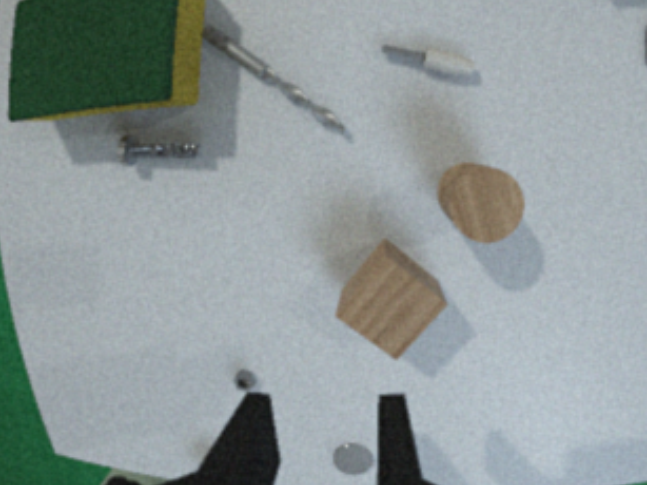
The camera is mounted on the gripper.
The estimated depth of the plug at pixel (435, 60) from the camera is sixteen centimetres.
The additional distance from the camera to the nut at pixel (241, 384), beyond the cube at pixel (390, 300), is five centimetres.
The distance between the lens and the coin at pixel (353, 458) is twenty-two centimetres.
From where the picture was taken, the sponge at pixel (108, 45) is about fifteen centimetres away.
